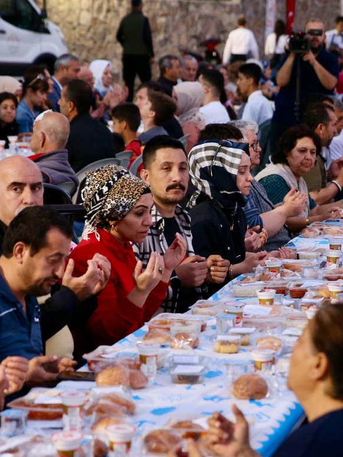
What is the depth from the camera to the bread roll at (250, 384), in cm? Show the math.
Opposite edges: (232, 386), (268, 386)
Actual size parallel to the image plane ≈ 12.0 cm
Size in pixels = 268 − 232 = 36 px
Focal length ≈ 960 px
Distance from the camera = focal length × actual size ÷ size in pixels = 960 × 12.0 ÷ 36 = 320.0 cm
